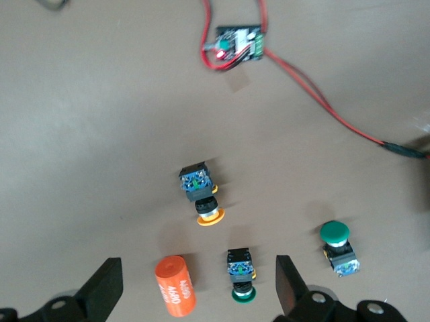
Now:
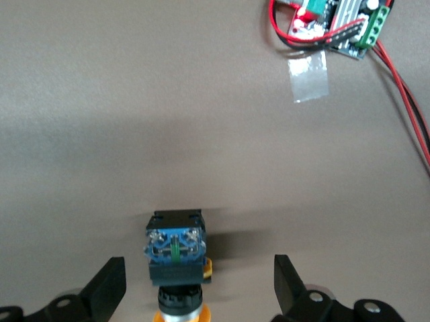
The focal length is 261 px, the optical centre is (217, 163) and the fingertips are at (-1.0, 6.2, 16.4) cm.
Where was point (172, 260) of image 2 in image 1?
[195, 188]
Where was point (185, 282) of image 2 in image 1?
[204, 196]
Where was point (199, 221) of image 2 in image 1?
[202, 167]
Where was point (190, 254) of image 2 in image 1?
[202, 183]
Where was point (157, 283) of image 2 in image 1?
[192, 200]
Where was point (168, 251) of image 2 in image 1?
[192, 184]
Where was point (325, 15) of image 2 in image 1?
[230, 48]
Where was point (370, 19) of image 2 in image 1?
[255, 42]
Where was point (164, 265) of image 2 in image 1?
[192, 191]
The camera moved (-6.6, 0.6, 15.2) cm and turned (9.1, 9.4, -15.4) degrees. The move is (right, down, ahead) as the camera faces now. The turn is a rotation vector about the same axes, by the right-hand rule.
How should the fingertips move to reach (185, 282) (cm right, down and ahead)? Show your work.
Same point in image 1: (204, 196)
Lens distortion: small
Without the rotation = (204, 196) rotated by (-9.1, -9.4, 15.4) degrees = (145, 229)
Shift in y = 229 - 282 = -53 px
Pixels from centre = 229 - 163 = 66 px
Depth = (focal length × move down - pixels from centre × move ahead) / shift = (261 × 0.6 - 66 × 15.2) / (-53) = (156.6 - 1003.2) / (-53) = -846.6 / (-53) = 16.0 cm
Right of the camera = (x - centre x) × depth / focal length = (185 - 217) × 16.0 / 261 = -2.0 cm
Down from the camera = (y - centre y) × depth / focal length = (282 - 163) × 16.0 / 261 = 7.3 cm
From the fingertips = (right, down, depth) - fingertips = (-2.0, 7.3, 16.0) - (-1.0, 6.2, 16.4) = (-1.0, 1.1, -0.4) cm
If I closed now, would that point be between the fingertips? yes
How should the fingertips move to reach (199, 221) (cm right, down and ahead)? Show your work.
Same point in image 1: (202, 167)
Lens distortion: small
Without the rotation = (202, 167) rotated by (-9.1, -9.4, 15.4) degrees = (152, 199)
Shift in x = 152 - 199 = -47 px
Pixels from centre = 152 - 217 = -65 px
Depth = (focal length × move right - pixels from centre × move ahead) / shift = (261 × (-6.6) - (-65) × 15.2) / (-47) = (-1722.6 - (-988)) / (-47) = -734.6 / (-47) = 15.6 cm
Right of the camera = (x - centre x) × depth / focal length = (199 - 217) × 15.6 / 261 = -1.1 cm
Down from the camera = (y - centre y) × depth / focal length = (221 - 163) × 15.6 / 261 = 3.5 cm
From the fingertips = (right, down, depth) - fingertips = (-1.1, 3.5, 15.6) - (-1.0, 6.2, 16.4) = (-0.1, -2.7, -0.8) cm
If I closed now, would that point be between the fingertips? no
